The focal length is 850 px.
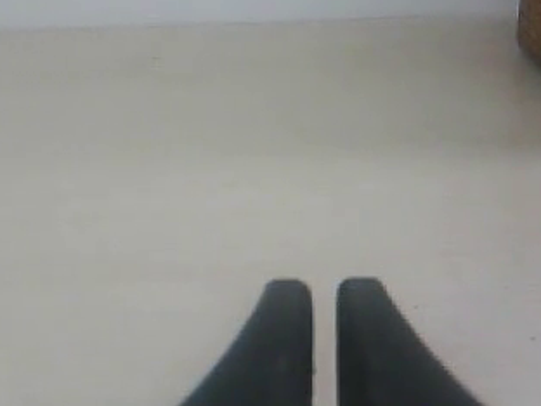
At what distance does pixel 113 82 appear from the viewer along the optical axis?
603 millimetres

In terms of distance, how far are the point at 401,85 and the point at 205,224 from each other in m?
0.196

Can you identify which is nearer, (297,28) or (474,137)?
(474,137)

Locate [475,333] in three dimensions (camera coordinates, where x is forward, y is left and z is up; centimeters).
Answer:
(37.9, -9.1, -5.8)

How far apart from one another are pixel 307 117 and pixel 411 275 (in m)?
0.167

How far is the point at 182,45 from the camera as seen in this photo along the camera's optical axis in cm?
64.8

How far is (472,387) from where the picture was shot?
35.4cm

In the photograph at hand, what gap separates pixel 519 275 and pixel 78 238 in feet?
0.736

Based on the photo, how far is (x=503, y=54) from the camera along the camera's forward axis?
0.612 metres

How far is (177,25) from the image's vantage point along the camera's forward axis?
68.3cm

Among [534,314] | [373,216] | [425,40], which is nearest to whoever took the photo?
[534,314]

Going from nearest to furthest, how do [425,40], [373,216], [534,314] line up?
1. [534,314]
2. [373,216]
3. [425,40]

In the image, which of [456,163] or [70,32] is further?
[70,32]

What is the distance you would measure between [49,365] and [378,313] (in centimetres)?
30.6

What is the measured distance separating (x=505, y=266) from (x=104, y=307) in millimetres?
193

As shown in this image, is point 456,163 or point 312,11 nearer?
point 456,163

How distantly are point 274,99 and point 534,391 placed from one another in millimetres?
283

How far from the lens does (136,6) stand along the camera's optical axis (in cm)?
67.7

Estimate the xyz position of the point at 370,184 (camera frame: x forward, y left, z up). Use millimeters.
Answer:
(481, -57, 10)

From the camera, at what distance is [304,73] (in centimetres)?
60.0

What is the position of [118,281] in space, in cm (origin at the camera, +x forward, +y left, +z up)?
(42.3, 7.3, -3.8)

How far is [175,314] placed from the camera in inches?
15.80

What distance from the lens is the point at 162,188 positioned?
488mm
